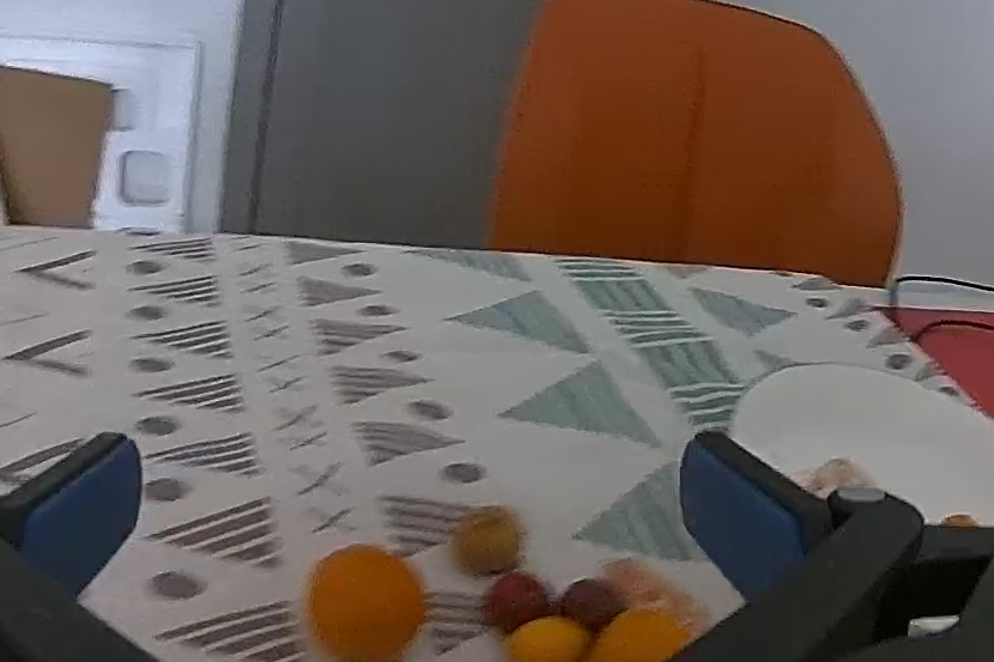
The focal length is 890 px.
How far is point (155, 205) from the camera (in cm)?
173.2
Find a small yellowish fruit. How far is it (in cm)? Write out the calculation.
Pixel: (488, 538)
Opposite edges: (449, 542), (522, 542)
Apparent span = 522 - 449 = 73 px
Physical span: about 2.8 cm
Distance = focal length * physical span / apparent span = 890 * 2.8 / 73 = 34.1 cm
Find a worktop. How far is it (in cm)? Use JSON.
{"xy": [234, 368], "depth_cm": 41.9}
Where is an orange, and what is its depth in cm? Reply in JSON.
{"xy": [368, 603], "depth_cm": 26.9}
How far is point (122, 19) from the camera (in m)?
1.598
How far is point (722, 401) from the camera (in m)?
0.458
